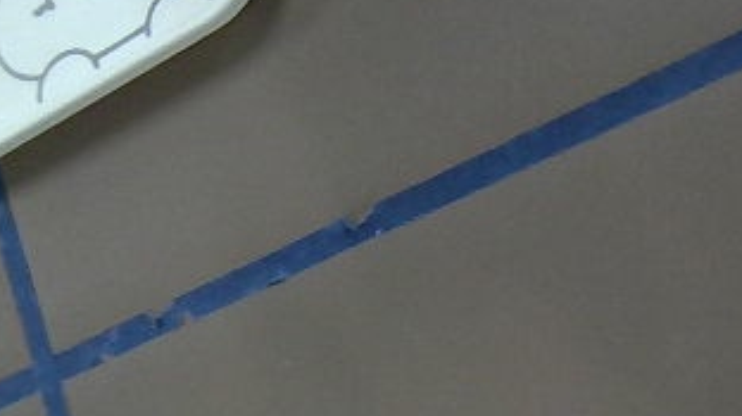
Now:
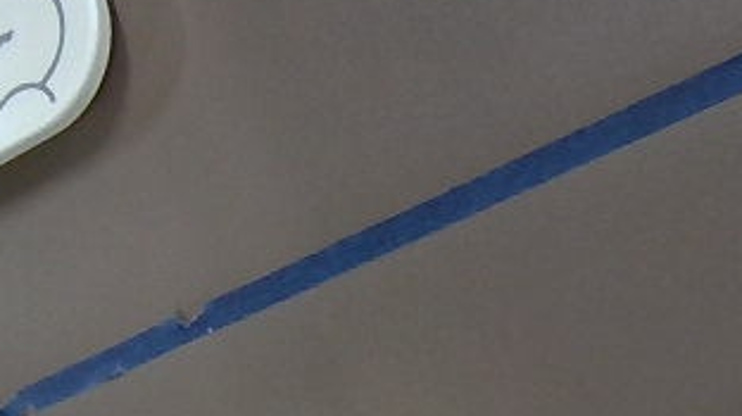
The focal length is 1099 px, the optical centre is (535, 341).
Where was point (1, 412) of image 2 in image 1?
[157, 321]
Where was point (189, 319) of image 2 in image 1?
[355, 222]
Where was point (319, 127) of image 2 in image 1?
[497, 15]
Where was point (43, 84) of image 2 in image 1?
out of view
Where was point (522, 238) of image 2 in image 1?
[721, 128]
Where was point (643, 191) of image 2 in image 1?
out of view
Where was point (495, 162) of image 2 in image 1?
[692, 47]
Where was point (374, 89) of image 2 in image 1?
out of view
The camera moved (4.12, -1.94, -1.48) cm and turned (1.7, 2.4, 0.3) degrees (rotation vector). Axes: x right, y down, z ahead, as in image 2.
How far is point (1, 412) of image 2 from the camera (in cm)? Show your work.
Match in image 1: (157, 321)
Lens distortion: small
Corrected for the turn = (157, 321) rotated by (-1.7, -2.4, -0.3) degrees = (105, 356)
Disparity in x = 105 − 1 = 104 px
Pixels from centre = 105 − 535 = -430 px
Depth = (focal length × move right − pixels from centre × move ahead) ÷ disparity = (1099 × 4.12 − (-430) × (-1.48)) ÷ 104 = (4527.88 − 636.4) ÷ 104 = 3891.48 ÷ 104 = 37.4 cm
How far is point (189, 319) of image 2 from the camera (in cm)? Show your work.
Match in image 1: (355, 222)
Lens distortion: small
Corrected for the turn = (355, 222) rotated by (-1.7, -2.4, -0.3) degrees = (307, 255)
Disparity in x = 307 − 189 = 118 px
Pixels from centre = 307 − 535 = -228 px
Depth = (focal length × move right − pixels from centre × move ahead) ÷ disparity = (1099 × 4.12 − (-228) × (-1.48)) ÷ 118 = (4527.88 − 337.44) ÷ 118 = 4190.44 ÷ 118 = 35.5 cm
